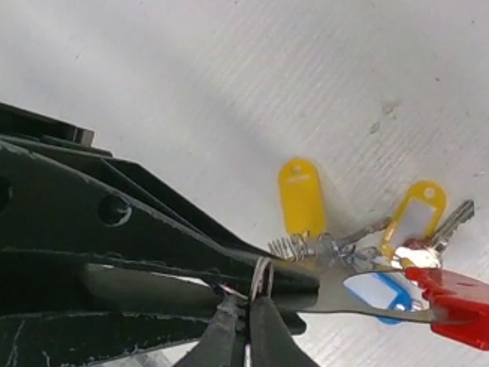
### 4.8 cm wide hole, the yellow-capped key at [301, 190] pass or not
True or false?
true

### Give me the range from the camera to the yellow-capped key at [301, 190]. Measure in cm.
33.0 cm

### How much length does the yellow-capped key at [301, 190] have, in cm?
4.2 cm

